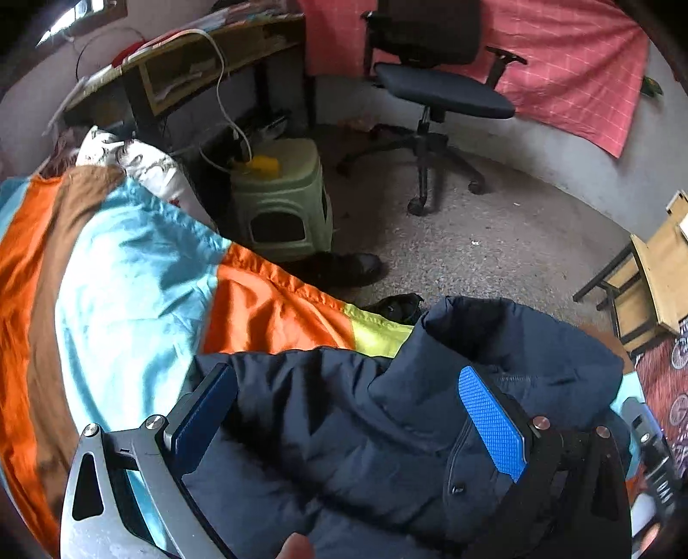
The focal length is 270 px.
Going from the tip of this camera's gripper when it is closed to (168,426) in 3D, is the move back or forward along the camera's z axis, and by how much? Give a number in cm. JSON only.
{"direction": "back", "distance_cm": 7.0}

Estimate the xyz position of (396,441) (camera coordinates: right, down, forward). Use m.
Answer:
(0.037, 0.113, 0.174)

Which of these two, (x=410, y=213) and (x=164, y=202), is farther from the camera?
(x=410, y=213)

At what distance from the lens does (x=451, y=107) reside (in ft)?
2.01

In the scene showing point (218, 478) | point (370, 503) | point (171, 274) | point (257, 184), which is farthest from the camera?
point (257, 184)

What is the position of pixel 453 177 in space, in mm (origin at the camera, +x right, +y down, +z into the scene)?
(512, -541, 1112)

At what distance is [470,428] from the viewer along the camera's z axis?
0.17m

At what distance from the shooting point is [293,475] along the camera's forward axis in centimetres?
14.1

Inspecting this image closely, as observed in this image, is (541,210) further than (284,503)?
Yes

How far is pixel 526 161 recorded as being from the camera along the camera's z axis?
114.1cm

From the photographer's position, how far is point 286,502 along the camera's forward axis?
0.12m

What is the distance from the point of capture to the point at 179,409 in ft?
0.23

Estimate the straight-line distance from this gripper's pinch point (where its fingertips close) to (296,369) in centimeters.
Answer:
7.7

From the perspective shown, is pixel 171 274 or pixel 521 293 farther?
pixel 521 293

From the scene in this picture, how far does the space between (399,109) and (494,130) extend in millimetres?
534

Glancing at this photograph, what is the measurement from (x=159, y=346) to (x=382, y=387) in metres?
0.18

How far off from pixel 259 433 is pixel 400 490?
114mm

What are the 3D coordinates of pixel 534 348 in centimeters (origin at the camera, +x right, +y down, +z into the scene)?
(16.4, 5.1, 18.4)

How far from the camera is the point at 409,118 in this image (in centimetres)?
114.7

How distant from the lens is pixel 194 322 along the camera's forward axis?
0.20 meters

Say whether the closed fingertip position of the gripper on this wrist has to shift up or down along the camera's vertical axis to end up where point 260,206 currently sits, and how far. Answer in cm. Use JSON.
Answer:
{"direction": "up", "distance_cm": 24.4}

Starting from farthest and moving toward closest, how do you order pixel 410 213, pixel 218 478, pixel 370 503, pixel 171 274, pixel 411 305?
pixel 410 213, pixel 411 305, pixel 171 274, pixel 370 503, pixel 218 478

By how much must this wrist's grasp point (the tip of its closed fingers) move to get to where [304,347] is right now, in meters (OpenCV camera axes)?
(-0.039, 0.018, 0.111)

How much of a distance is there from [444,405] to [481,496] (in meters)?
0.11

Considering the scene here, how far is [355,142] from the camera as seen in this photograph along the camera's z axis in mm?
1215

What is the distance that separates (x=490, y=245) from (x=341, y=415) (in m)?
0.97

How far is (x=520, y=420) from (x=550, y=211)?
4.996ft
